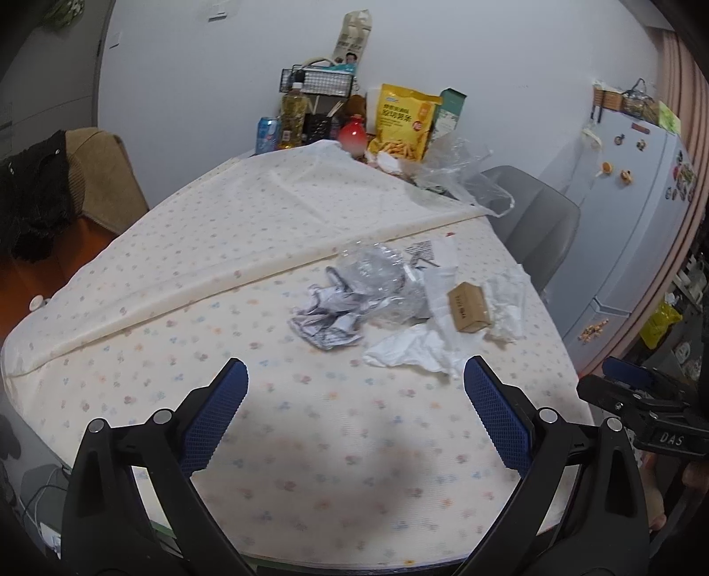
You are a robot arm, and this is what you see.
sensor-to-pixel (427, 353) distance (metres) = 0.233
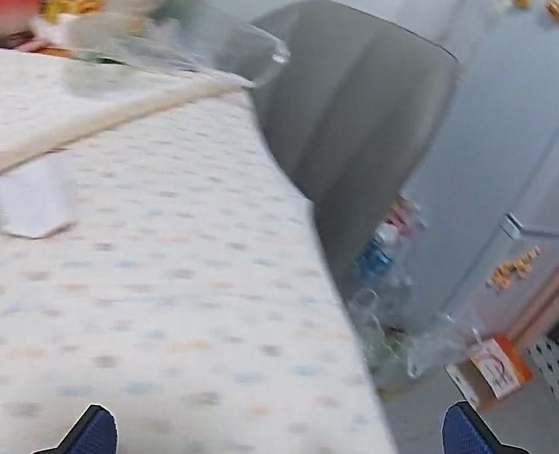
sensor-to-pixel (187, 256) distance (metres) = 0.262
